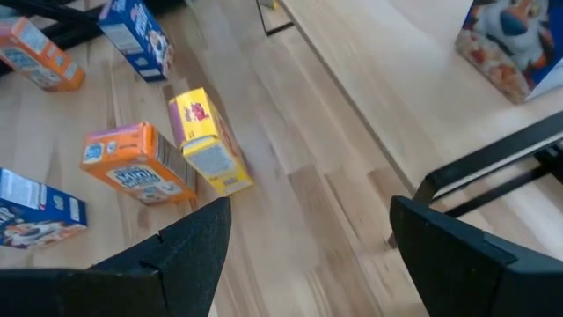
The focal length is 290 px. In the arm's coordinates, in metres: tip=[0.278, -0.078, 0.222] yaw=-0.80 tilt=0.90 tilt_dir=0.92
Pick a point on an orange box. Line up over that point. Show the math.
Orange box: at (132, 158)
Spot straight below the gripper: (334, 283)
Gap right in the image ≈ -0.188 m
Gap up in the image ≈ 0.103 m
Image right, in the arm's axes = (cos(yaw), sin(yaw)) = (cos(-0.80), sin(-0.80)) = (0.697, -0.717)
Image up, in the arm's axes = (-sin(yaw), cos(yaw)) = (0.717, 0.697)
Move = gap right × image right + gap up × image up = -0.188 × (0.697, -0.717) + 0.103 × (0.717, 0.697) = (-0.057, 0.207) m
Goal = tip + move = (0.278, -0.078) + (-0.057, 0.207) = (0.221, 0.129) m
Distance to move = √((-0.057)² + 0.207²) = 0.215 m
Lined up already (within 0.02 m)? 0.215 ≥ 0.02, so no
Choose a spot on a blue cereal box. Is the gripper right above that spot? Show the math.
Blue cereal box: at (41, 212)
Spot straight below the gripper: (334, 283)
Gap right in the image ≈ -0.326 m
Gap up in the image ≈ 0.069 m
Image right, in the arm's axes = (cos(yaw), sin(yaw)) = (cos(-0.80), sin(-0.80)) = (0.697, -0.717)
Image up, in the arm's axes = (-sin(yaw), cos(yaw)) = (0.717, 0.697)
Move = gap right × image right + gap up × image up = -0.326 × (0.697, -0.717) + 0.069 × (0.717, 0.697) = (-0.178, 0.282) m
Goal = tip + move = (0.278, -0.078) + (-0.178, 0.282) = (0.100, 0.204) m
Distance to move = √((-0.178)² + 0.282²) = 0.333 m
Lined up (within 0.02 m)? 0.333 ≥ 0.02, so no
